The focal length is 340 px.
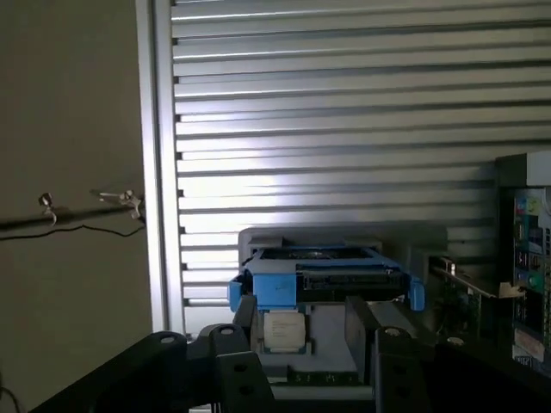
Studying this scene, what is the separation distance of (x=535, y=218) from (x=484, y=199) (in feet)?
0.18

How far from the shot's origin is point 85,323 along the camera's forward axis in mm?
1259

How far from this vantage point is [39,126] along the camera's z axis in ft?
4.07

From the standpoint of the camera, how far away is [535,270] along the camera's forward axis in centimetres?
30.6

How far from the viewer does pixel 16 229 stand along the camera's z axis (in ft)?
4.15

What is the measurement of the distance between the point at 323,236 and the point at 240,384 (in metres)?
0.29

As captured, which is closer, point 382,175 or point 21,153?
point 382,175

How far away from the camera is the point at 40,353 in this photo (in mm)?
1288

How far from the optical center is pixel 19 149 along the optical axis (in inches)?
49.18

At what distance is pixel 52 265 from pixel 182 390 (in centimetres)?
142.0

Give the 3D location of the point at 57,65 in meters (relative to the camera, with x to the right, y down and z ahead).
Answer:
(-0.797, -0.528, 1.223)

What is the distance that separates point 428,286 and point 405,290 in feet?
0.53

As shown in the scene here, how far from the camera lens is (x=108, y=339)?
1.25 meters

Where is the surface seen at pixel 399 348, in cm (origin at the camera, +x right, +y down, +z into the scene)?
(3.6, 4.1, 9.8)

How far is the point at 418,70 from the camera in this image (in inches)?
13.62

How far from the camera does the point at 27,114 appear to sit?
124.2 centimetres

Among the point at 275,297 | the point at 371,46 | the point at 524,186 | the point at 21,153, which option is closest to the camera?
the point at 275,297

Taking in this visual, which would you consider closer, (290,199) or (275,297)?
(275,297)

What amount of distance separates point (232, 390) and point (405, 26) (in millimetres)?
381

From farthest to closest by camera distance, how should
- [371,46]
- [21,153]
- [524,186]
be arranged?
[21,153]
[371,46]
[524,186]

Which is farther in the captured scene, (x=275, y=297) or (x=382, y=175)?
(x=382, y=175)

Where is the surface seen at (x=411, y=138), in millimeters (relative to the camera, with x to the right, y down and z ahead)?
(142, -74, 350)

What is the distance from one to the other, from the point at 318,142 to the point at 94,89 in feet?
3.83
